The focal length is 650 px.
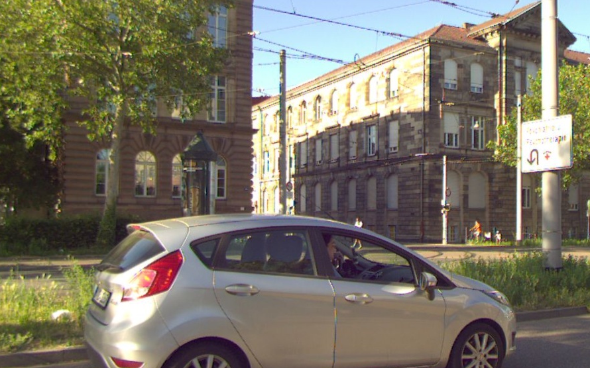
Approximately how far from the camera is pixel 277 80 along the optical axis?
3535 cm

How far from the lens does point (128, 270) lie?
448cm

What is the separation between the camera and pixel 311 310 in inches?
194

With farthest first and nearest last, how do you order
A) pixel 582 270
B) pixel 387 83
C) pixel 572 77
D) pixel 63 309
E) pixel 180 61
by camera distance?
1. pixel 387 83
2. pixel 572 77
3. pixel 180 61
4. pixel 582 270
5. pixel 63 309

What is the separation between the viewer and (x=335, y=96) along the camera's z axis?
211 ft

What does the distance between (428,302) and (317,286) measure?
3.48ft

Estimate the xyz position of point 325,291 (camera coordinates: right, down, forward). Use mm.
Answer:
(236, 797, 4986)

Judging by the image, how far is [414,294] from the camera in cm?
532

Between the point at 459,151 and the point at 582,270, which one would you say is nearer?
the point at 582,270

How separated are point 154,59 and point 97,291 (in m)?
26.1

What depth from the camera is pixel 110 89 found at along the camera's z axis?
33.1 meters

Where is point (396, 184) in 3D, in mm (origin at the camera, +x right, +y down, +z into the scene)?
(8415, 102, 53504)

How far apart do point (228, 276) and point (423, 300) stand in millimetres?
1711

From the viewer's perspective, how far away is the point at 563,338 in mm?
7535

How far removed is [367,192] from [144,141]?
2436 centimetres

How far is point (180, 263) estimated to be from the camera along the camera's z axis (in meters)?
4.72

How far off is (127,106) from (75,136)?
7.46m

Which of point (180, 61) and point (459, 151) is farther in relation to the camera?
point (459, 151)

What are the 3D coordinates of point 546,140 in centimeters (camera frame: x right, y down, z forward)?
(456, -76, 1152)

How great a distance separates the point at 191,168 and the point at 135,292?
1022 inches

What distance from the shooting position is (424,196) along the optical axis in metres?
50.0

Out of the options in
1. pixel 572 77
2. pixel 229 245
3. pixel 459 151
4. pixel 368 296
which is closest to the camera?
pixel 368 296

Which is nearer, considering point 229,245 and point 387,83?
point 229,245
